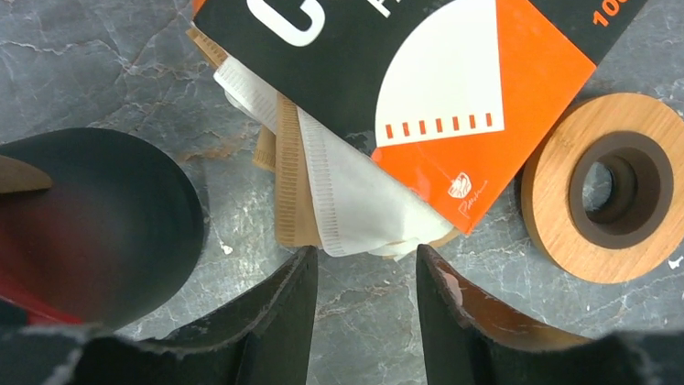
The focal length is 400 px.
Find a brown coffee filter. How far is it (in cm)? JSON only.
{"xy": [622, 131], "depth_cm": 19.8}
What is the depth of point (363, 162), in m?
0.151
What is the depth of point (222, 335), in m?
0.073
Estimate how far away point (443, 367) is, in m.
0.095
